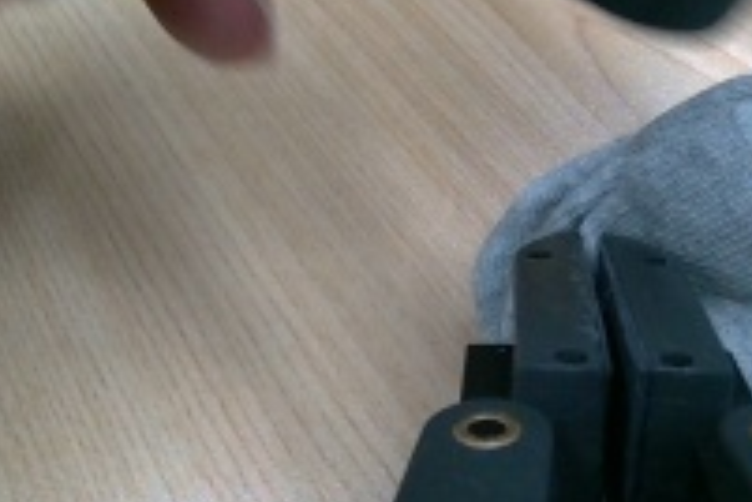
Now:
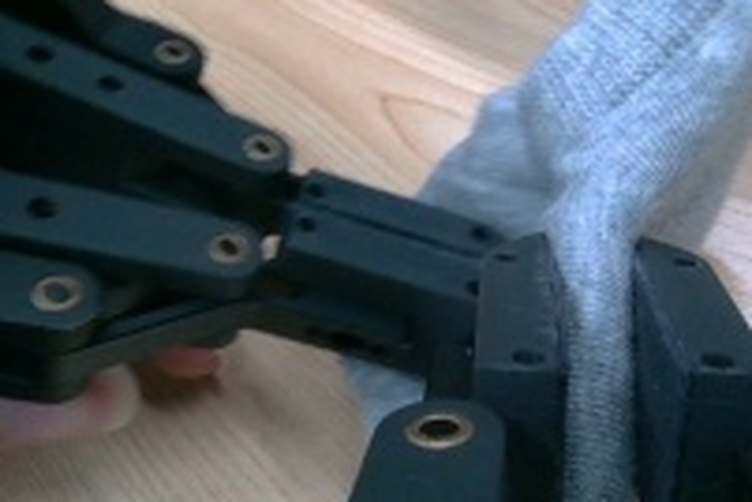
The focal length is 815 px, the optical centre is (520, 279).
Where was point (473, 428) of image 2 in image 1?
on the gripper
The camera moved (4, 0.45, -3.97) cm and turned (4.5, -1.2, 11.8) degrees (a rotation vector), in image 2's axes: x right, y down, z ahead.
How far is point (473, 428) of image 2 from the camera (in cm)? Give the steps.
In image 1: it moves with the camera, so can't triangulate
Estimated depth ≈ 6.9 cm
